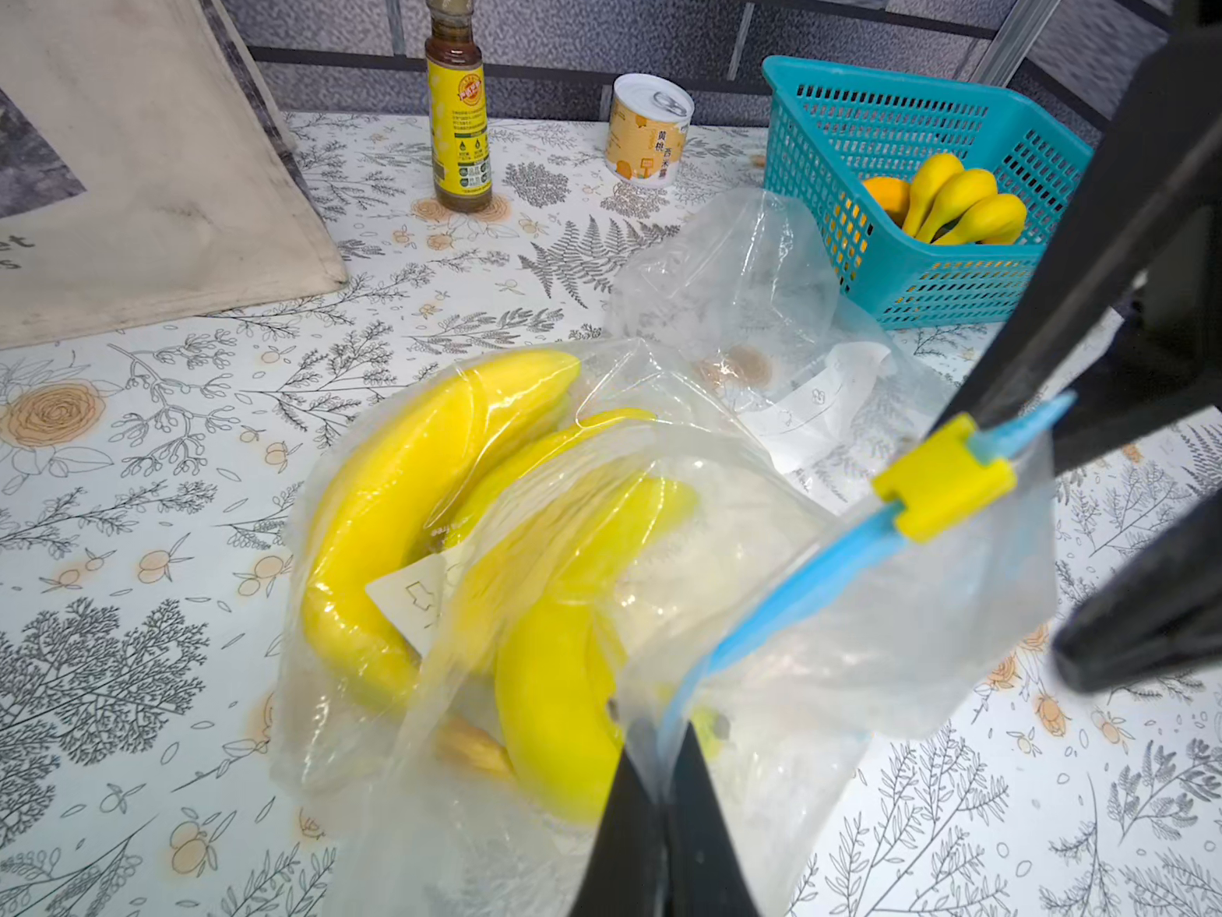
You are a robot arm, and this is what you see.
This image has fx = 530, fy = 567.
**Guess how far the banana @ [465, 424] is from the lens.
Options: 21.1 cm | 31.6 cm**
21.1 cm

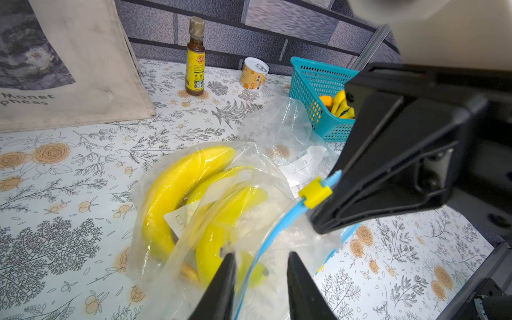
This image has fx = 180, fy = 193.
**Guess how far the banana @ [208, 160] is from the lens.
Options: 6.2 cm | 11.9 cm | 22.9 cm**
22.9 cm

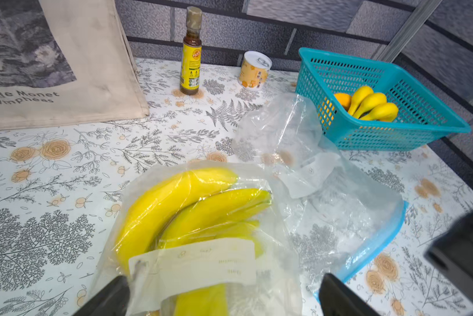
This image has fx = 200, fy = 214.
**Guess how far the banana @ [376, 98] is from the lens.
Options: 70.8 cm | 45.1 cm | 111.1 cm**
45.1 cm

